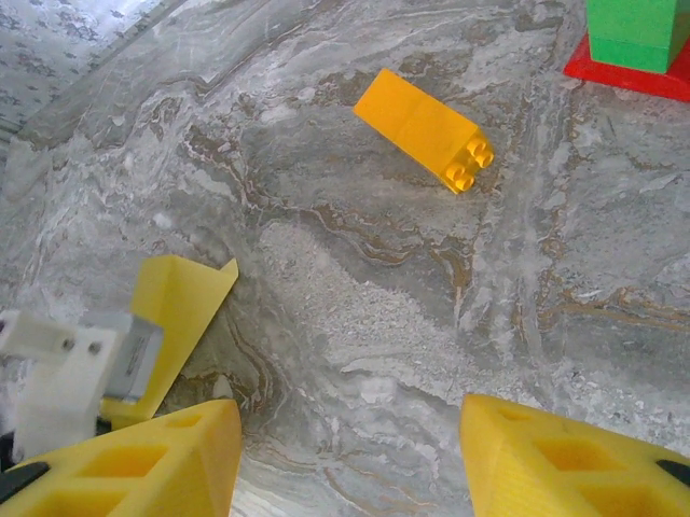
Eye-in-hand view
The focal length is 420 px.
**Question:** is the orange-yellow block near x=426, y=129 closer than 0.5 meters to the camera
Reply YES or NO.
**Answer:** YES.

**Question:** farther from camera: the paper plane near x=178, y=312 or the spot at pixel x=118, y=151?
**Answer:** The spot at pixel x=118, y=151.

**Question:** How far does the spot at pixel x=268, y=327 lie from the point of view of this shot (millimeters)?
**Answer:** 303 millimeters.

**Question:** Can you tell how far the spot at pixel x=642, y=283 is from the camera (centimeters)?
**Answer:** 18.7 centimeters.

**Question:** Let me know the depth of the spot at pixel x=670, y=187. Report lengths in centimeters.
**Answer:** 18.8 centimeters.

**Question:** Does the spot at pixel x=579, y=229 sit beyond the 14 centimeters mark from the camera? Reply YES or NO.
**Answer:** YES.

